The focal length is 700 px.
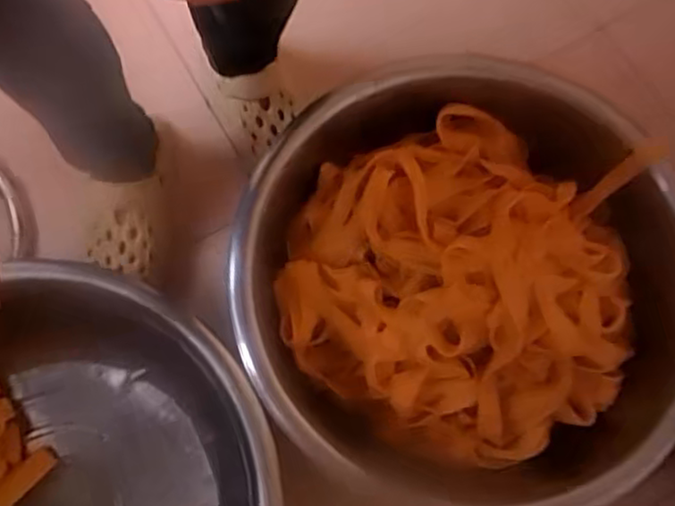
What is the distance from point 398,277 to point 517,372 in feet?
0.565

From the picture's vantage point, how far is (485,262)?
0.787m

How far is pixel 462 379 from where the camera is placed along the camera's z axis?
80.5 centimetres

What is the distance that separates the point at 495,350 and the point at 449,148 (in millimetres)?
268

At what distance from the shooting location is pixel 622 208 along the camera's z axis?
0.920 meters

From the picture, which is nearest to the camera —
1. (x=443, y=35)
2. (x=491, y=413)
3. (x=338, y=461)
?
(x=338, y=461)

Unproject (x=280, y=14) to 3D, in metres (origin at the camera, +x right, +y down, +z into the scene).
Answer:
(-0.068, -0.284, 0.827)

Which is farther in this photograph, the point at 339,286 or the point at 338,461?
the point at 339,286

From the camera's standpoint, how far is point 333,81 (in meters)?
1.539

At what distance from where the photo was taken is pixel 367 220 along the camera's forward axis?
0.828 m

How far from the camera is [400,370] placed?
814 mm

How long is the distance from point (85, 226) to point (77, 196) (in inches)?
1.64

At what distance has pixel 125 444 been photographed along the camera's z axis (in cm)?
87.1

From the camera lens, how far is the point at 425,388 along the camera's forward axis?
81.4 centimetres

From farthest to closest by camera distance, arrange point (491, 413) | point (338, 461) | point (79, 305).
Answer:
point (79, 305)
point (491, 413)
point (338, 461)

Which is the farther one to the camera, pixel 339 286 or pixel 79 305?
pixel 79 305

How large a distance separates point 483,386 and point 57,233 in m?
0.575

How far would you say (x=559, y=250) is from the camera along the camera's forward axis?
824mm

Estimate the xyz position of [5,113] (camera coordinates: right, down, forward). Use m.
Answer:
(-0.434, -0.183, 0.915)

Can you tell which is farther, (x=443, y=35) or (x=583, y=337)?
(x=443, y=35)

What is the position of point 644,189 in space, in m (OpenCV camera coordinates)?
(0.378, -0.079, 0.860)

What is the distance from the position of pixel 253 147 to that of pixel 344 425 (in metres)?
0.379

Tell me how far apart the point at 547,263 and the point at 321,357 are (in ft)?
0.944
